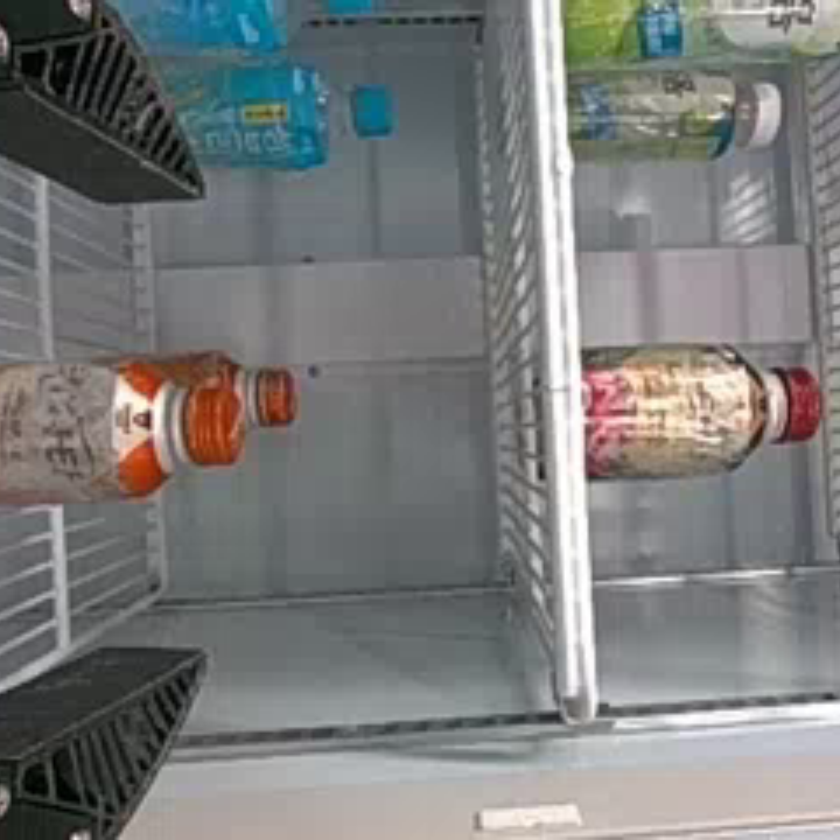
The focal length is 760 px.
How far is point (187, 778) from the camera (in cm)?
31.4
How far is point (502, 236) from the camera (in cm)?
57.7
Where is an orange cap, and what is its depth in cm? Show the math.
Pixel: (215, 411)
Endpoints: (213, 390), (213, 463)
Span in pixels = 463 − 390 = 73 px
Actual span ≈ 3.4 cm
Distance from the camera = focal length × actual span ÷ span in pixels = 760 × 3.4 ÷ 73 = 35.4 cm
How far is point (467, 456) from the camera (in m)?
0.646
